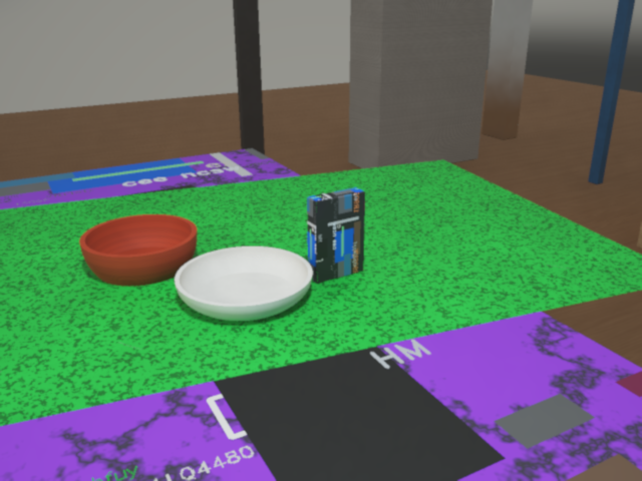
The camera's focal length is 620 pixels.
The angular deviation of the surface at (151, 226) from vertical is 11°.
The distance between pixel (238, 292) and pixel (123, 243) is 13 centimetres.
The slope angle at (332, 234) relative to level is 90°.
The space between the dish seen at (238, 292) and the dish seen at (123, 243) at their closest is 1 centimetre.
